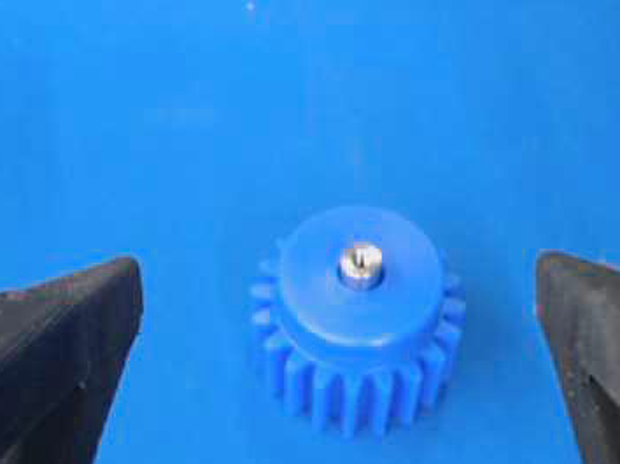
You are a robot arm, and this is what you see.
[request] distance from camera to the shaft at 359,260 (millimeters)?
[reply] Close to 330 mm.
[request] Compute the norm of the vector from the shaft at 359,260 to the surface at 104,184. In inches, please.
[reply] Approximately 4.5 in.
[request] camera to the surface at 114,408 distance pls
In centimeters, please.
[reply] Looks like 35.1 cm.
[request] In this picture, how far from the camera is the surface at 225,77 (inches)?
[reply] It's about 17.0 in away.
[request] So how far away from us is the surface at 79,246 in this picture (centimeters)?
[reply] Estimated at 38.5 cm.
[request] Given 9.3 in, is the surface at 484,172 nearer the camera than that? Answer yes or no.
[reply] no
